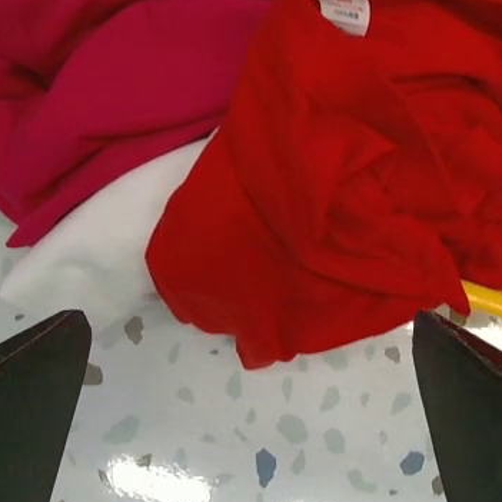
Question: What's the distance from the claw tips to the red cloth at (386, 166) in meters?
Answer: 0.119 m

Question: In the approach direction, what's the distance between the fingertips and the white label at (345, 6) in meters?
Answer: 0.155 m

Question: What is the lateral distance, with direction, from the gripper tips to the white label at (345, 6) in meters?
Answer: 0.038 m to the right

